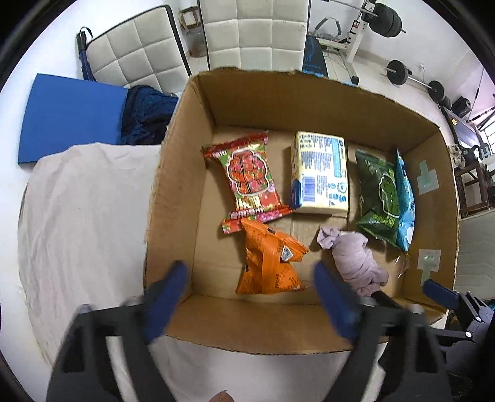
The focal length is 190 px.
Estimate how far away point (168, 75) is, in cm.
58.2
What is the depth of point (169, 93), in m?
0.661
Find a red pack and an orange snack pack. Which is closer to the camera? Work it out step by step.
Red pack: at (247, 176), depth ≈ 21.9 cm
Orange snack pack: at (266, 260), depth ≈ 18.2 cm
Depths: 18.2 < 21.9
Closer: orange snack pack
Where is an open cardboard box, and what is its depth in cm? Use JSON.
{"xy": [173, 173], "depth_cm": 16.7}
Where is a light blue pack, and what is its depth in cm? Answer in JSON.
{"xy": [404, 198], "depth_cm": 20.9}
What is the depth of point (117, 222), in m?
0.250
